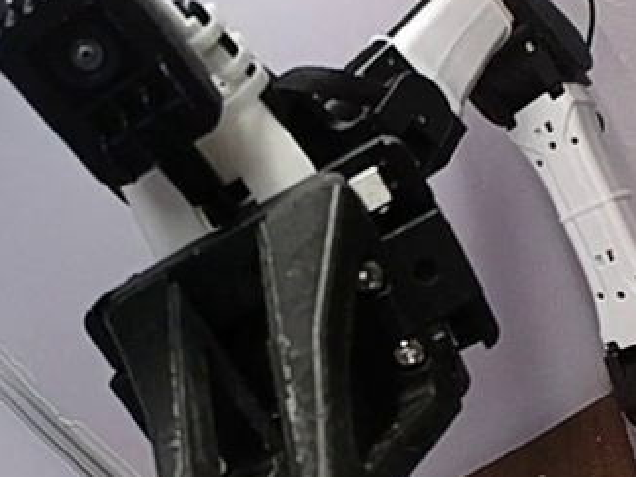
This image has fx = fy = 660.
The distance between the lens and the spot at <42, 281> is 32.6in.
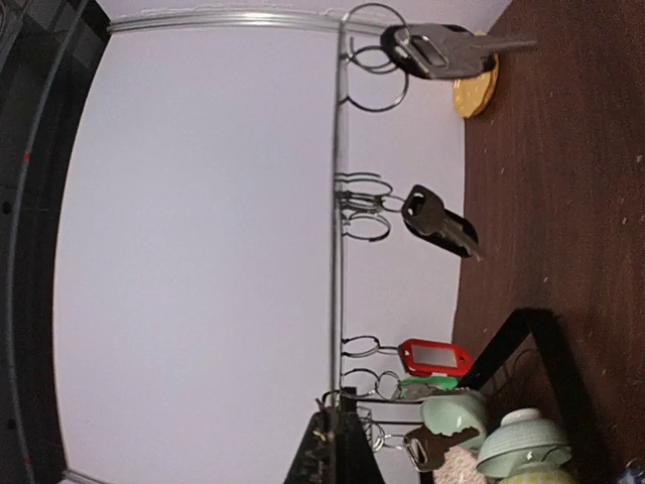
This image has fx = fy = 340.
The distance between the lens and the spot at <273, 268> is 26.6in.
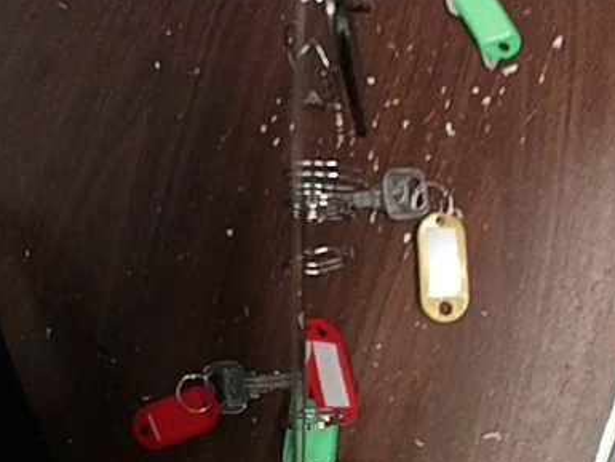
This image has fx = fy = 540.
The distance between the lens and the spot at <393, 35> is 10.4in.
